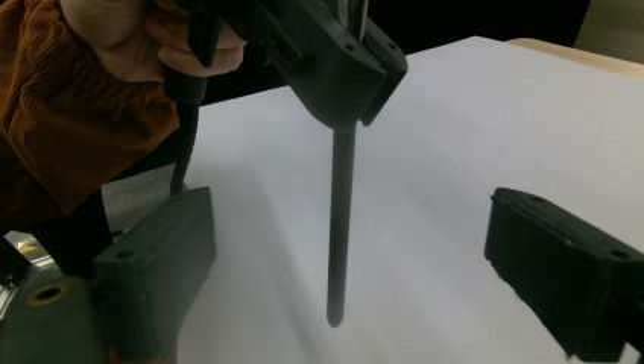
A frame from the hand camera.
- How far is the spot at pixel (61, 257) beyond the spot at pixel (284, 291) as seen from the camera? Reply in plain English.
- 19.4cm.
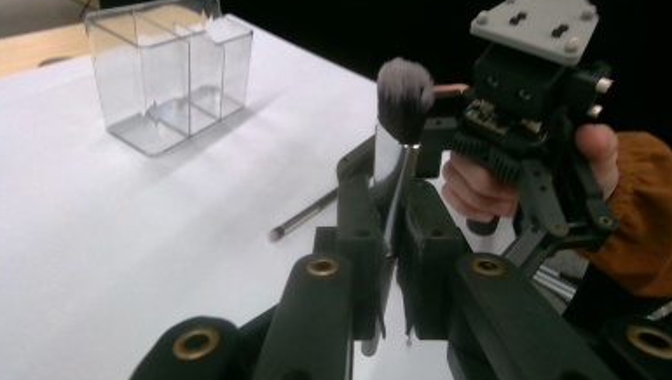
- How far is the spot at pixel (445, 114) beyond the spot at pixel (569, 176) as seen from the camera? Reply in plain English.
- 3.3cm.
